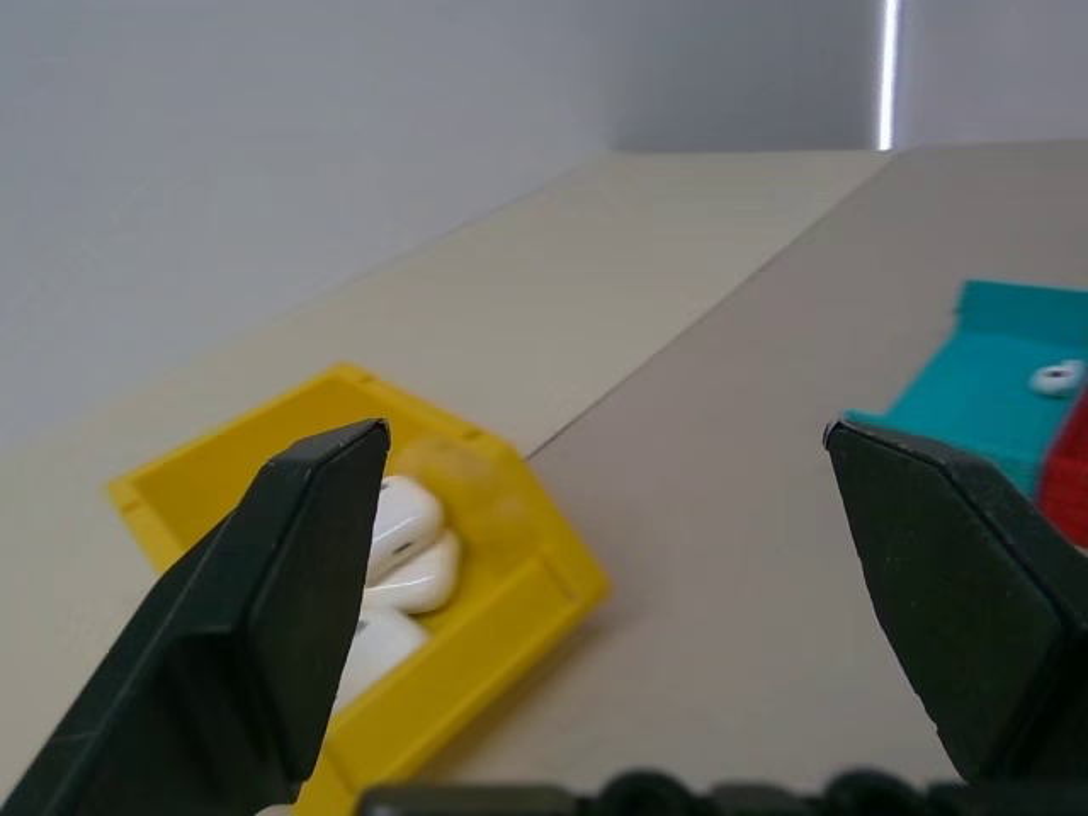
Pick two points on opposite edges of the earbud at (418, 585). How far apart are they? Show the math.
Real size ≈ 2.0 cm
Edges: (404, 563), (433, 609)
Apparent size = √((433 - 404)² + (609 - 563)²) = 54 px
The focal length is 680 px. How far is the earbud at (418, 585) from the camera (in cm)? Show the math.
Distance from the camera = focal length · real size / apparent size = 680 · 2.0 / 54 = 25.2 cm
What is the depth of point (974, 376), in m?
0.324
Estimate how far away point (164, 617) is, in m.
0.060
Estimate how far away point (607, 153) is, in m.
0.898
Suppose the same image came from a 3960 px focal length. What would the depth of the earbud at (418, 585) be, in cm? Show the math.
Distance from the camera = focal length · real size / apparent size = 3960 · 2.0 / 54 = 146.7 cm
